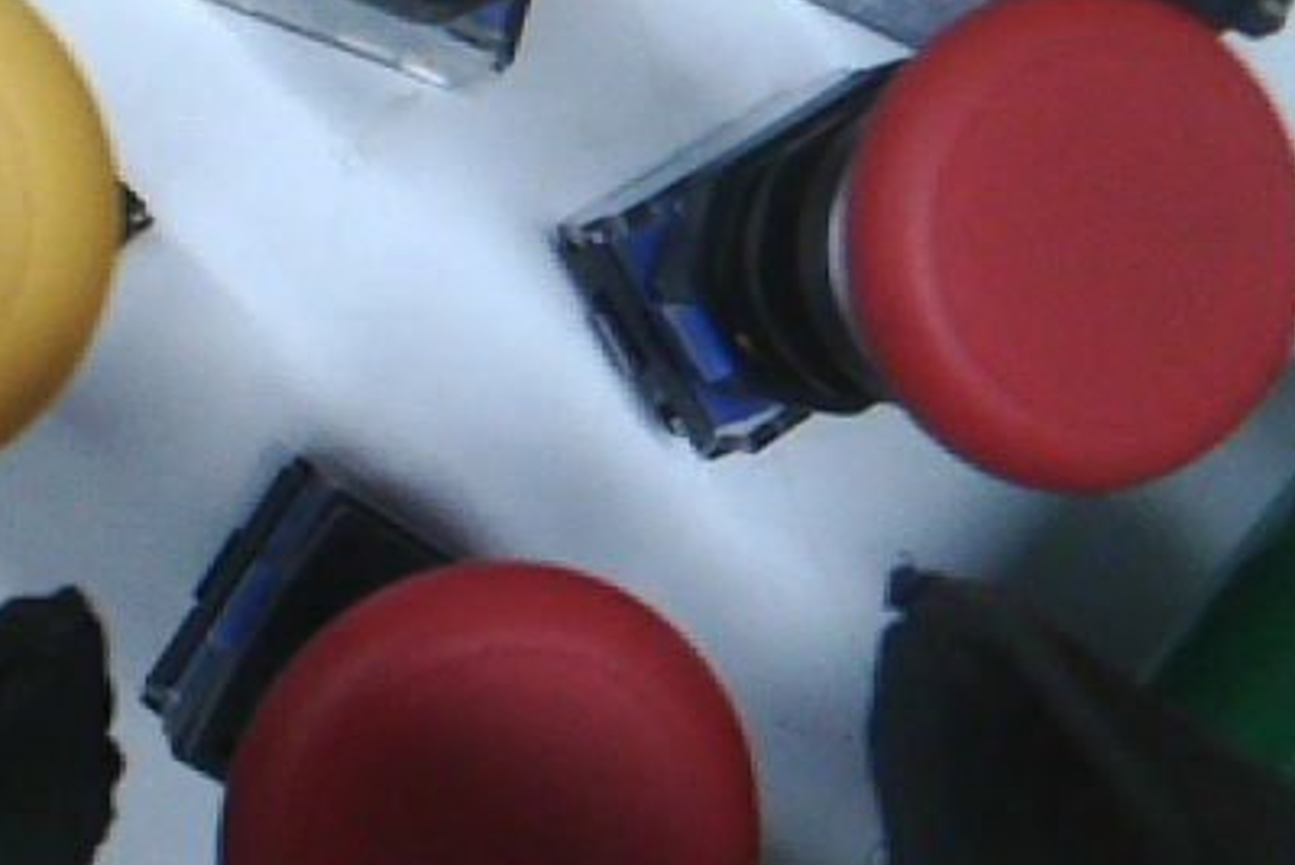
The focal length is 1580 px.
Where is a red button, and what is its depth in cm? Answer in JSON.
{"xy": [493, 837], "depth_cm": 10.7}
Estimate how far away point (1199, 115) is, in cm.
12.0
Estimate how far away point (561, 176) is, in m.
0.187
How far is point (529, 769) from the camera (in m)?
0.107
